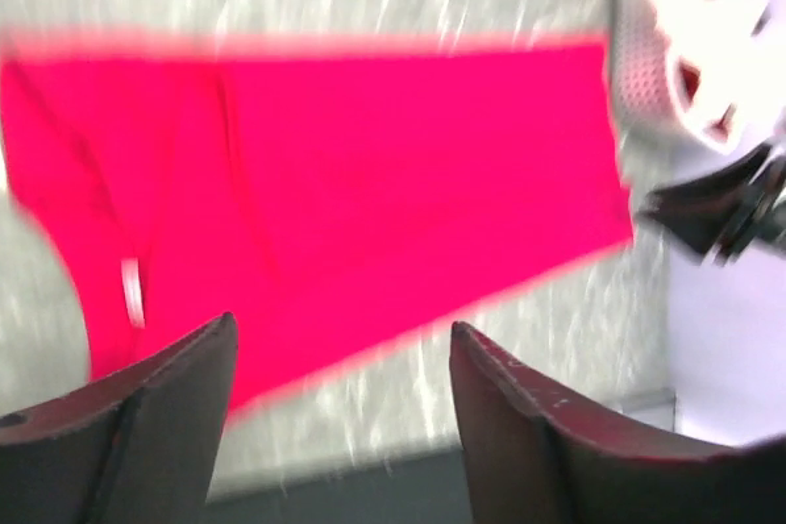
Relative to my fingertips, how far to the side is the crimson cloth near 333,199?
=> Left by 20 mm.
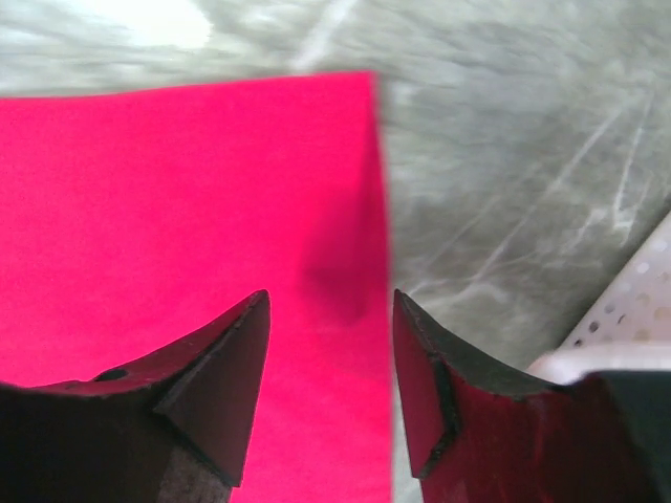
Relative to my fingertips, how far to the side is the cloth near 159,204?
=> Left by 66 mm.
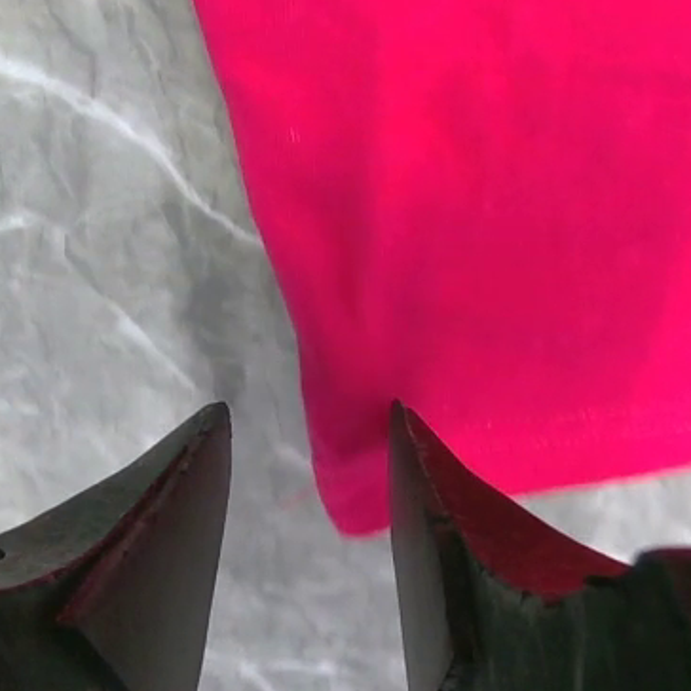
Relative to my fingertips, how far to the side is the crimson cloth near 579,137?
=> Right by 45 mm.
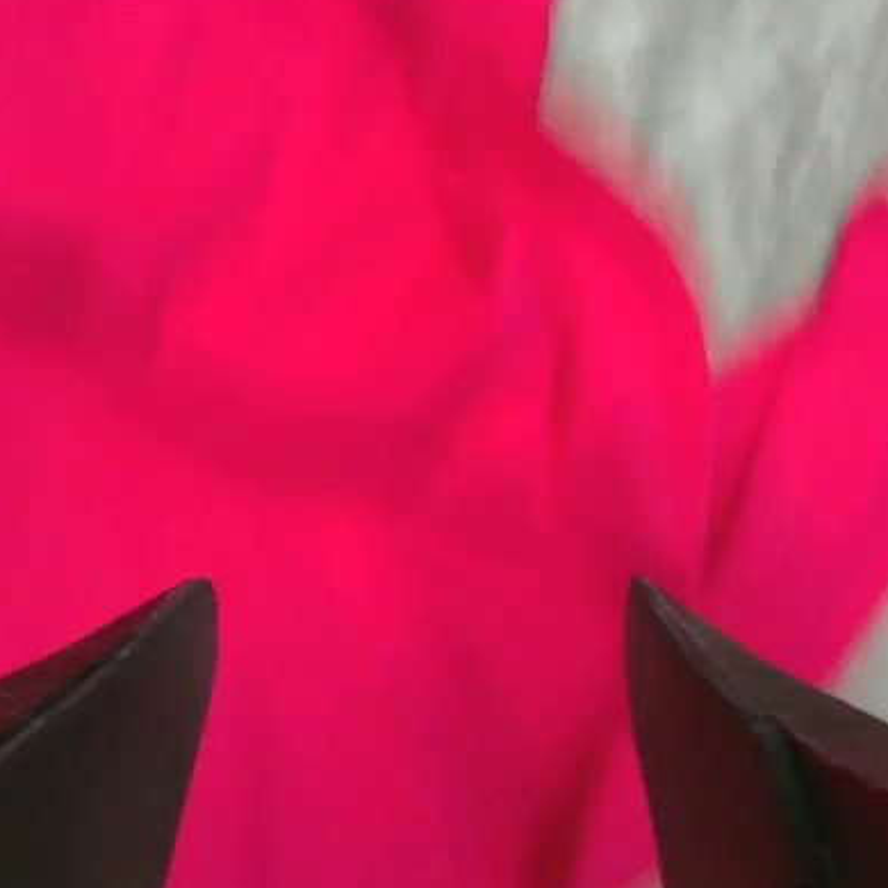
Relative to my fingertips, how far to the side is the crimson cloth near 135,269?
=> Left by 88 mm.
